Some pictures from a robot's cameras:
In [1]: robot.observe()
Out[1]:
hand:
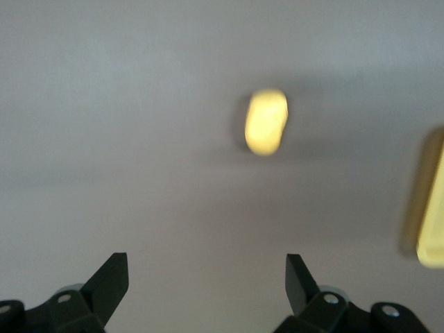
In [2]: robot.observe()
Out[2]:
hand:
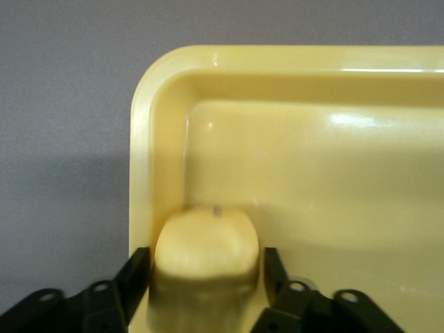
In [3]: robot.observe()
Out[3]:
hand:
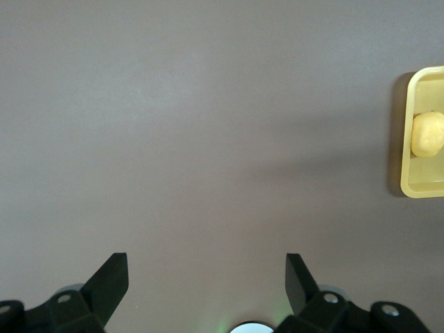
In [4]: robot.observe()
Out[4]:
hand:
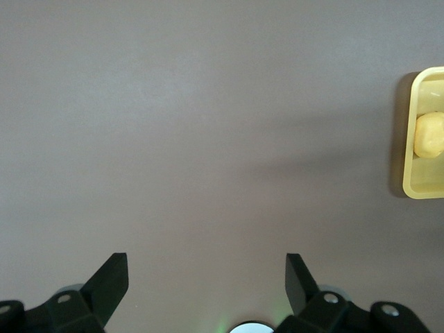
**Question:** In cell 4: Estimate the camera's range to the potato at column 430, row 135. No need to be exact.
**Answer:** 51 centimeters

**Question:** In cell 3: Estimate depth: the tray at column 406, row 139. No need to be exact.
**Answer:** 54 centimeters

